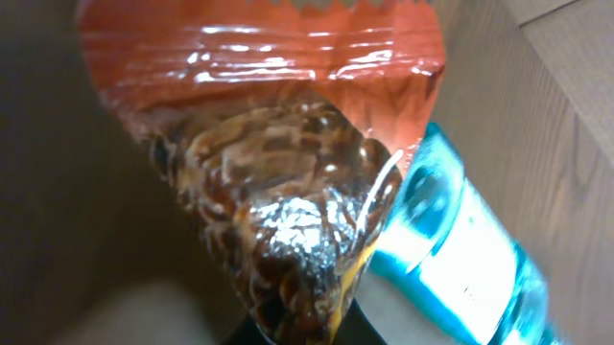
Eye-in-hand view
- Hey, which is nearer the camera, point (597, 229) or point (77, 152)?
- point (77, 152)
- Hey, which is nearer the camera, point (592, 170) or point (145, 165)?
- point (145, 165)
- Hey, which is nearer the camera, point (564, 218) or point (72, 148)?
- point (72, 148)
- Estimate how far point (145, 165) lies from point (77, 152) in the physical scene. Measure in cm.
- 2.1 cm
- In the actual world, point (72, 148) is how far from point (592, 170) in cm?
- 43.2 cm
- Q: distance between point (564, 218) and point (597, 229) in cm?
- 6.1 cm
